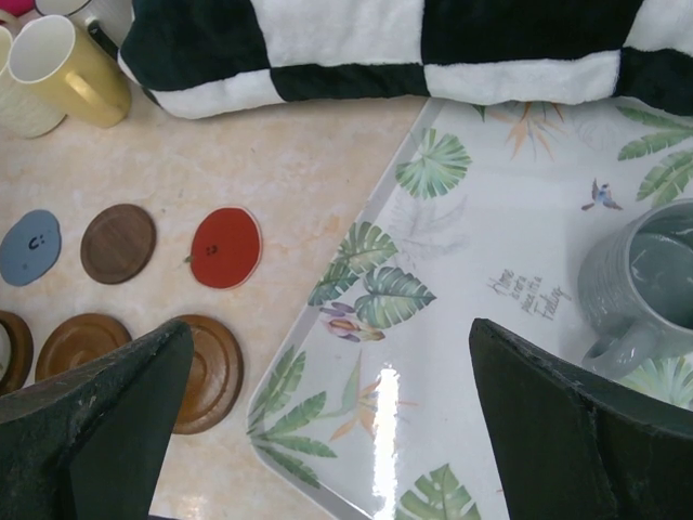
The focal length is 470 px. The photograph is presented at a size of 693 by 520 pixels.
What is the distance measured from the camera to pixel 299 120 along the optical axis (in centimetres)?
49.4

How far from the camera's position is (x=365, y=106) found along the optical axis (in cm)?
48.0

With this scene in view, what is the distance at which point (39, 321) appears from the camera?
1.628 feet

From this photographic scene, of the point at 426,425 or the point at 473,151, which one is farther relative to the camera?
the point at 473,151

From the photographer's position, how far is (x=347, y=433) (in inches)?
15.41

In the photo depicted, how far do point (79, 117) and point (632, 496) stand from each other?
608 mm

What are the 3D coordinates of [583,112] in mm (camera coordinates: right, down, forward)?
(214, -134, 423)

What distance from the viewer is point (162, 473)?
1.384ft

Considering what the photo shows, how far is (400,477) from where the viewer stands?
37.3 centimetres

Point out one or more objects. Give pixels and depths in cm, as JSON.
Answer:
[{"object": "grey ceramic mug", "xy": [684, 276], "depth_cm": 35.9}]

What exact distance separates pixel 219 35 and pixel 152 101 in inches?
5.76

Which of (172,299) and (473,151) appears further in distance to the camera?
(172,299)

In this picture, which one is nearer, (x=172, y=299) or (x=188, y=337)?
(x=188, y=337)

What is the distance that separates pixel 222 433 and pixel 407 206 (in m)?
0.267

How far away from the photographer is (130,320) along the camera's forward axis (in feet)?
1.549

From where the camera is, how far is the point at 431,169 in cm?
44.0

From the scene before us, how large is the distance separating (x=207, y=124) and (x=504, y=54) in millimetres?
318

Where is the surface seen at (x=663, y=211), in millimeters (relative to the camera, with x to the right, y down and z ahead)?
(207, -31, 305)
